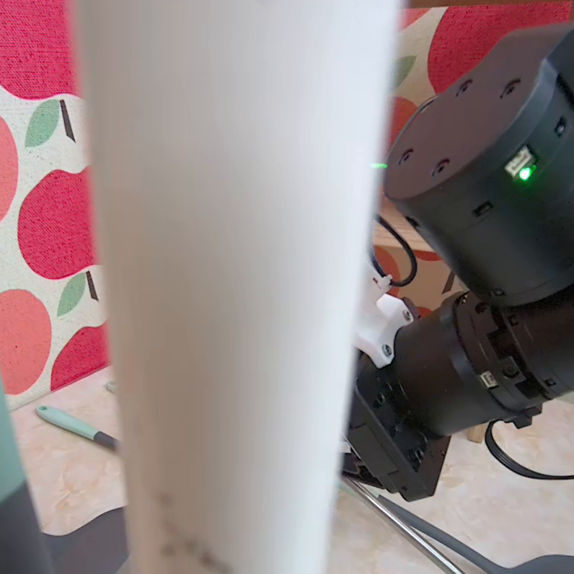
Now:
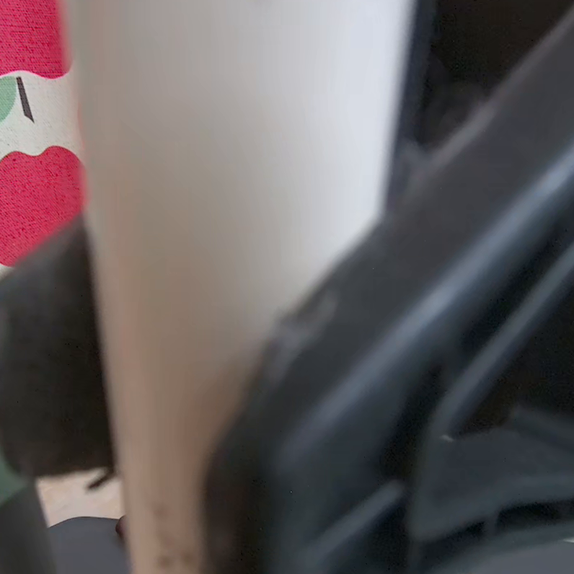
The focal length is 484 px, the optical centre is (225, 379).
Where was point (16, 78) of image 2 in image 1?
[60, 100]
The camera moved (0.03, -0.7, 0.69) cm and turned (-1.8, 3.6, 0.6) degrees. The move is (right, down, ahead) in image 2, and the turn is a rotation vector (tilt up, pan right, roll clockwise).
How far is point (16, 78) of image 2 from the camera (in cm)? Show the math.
Same point in image 1: (60, 100)
Lens distortion: small, but non-square pixels can throw off triangulation
Estimated depth ~ 55.8 cm
